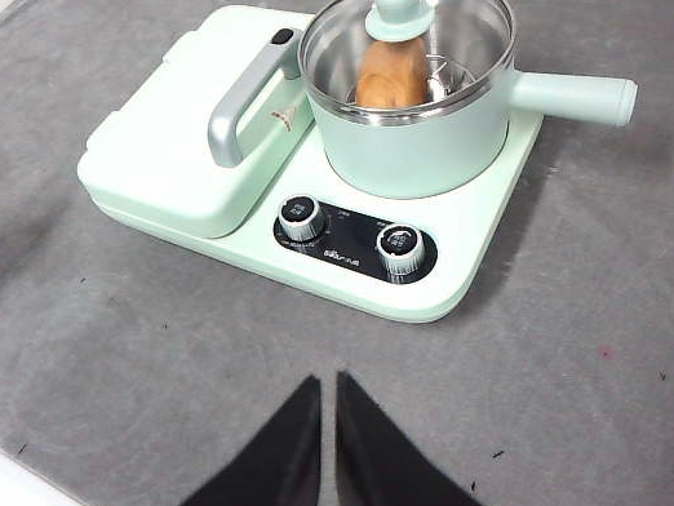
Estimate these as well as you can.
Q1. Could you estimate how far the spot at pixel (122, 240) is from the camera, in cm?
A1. Roughly 56.6 centimetres

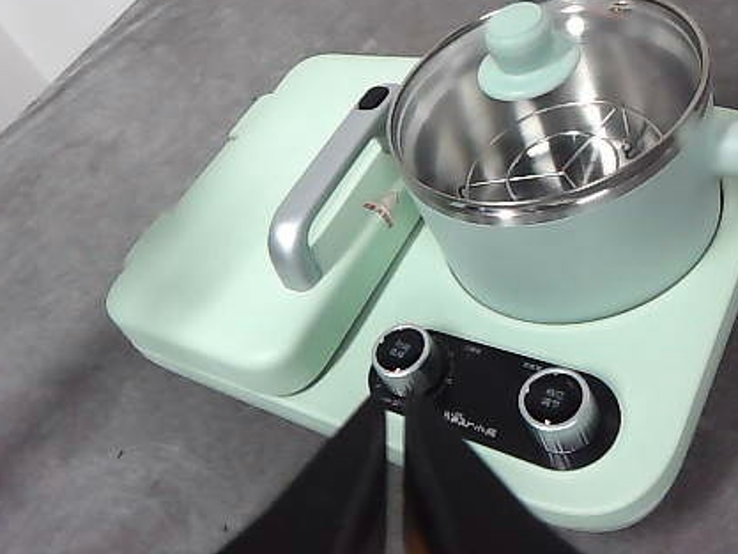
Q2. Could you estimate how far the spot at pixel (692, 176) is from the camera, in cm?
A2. Roughly 35.5 centimetres

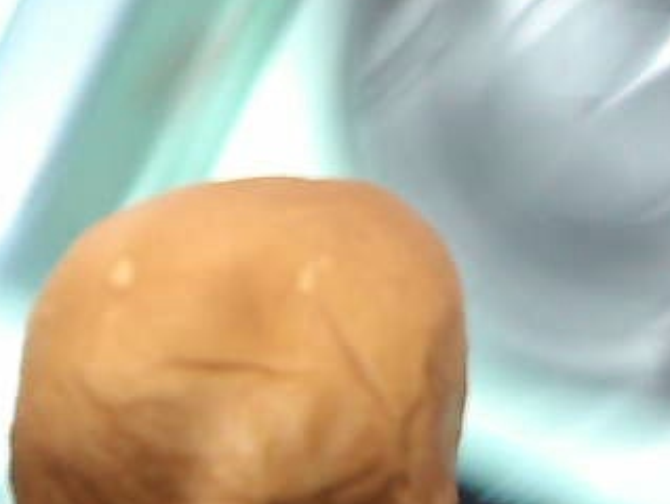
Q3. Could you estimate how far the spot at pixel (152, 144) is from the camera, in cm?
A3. Roughly 22.8 centimetres

